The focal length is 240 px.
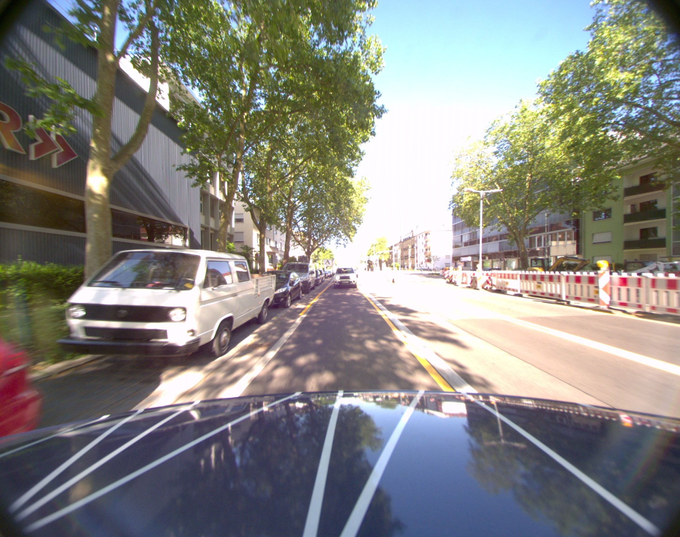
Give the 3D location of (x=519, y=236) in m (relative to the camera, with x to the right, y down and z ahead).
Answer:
(21.89, -4.29, 29.28)

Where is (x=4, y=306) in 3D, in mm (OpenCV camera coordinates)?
(-9184, 956, 6501)

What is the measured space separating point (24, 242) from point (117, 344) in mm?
11265

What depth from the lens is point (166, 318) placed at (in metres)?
3.21

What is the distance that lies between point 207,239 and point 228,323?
75.9 ft

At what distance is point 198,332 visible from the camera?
354cm

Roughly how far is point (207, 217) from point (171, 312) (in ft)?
80.0

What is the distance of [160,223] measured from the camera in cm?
1605

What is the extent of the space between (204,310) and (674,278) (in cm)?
2504

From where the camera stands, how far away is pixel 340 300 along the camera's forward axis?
12.0 metres

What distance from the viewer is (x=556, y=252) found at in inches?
1326

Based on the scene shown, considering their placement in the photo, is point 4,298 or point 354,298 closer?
point 4,298

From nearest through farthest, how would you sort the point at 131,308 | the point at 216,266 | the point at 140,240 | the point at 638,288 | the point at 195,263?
the point at 131,308
the point at 195,263
the point at 216,266
the point at 638,288
the point at 140,240

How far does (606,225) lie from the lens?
2751 centimetres

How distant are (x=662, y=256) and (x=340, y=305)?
34.5m

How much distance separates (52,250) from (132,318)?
11737 millimetres

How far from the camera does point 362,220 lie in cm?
3437

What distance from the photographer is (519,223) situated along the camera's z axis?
33611mm

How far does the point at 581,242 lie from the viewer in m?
30.6

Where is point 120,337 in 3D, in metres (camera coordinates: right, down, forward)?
(-2.89, 0.87, 3.13)

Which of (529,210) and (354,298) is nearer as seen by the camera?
(354,298)

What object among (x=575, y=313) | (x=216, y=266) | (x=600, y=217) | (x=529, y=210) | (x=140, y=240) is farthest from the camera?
(x=600, y=217)

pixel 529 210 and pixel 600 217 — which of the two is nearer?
pixel 529 210
